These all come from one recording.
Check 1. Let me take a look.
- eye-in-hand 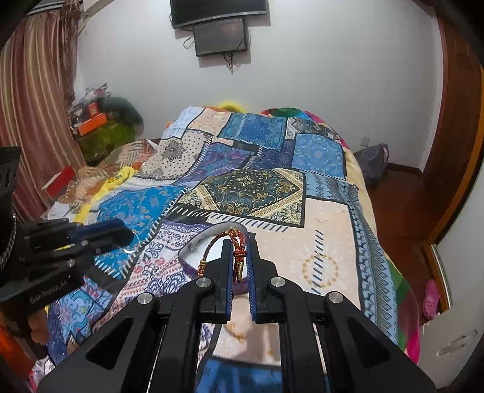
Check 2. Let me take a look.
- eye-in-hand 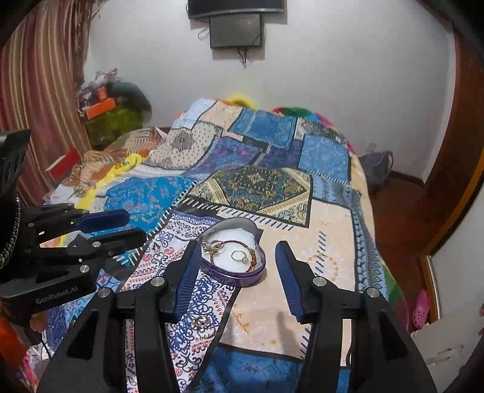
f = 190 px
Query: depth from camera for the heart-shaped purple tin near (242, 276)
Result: 21.1 centimetres
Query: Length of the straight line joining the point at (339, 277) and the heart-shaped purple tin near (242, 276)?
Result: 14.6 centimetres
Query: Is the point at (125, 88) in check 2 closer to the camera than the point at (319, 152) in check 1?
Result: no
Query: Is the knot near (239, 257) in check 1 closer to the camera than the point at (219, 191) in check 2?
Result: yes
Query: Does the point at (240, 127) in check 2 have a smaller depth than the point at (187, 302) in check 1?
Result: no
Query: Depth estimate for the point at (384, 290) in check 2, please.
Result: 20.7 centimetres
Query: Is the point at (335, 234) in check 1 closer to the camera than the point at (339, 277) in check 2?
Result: no
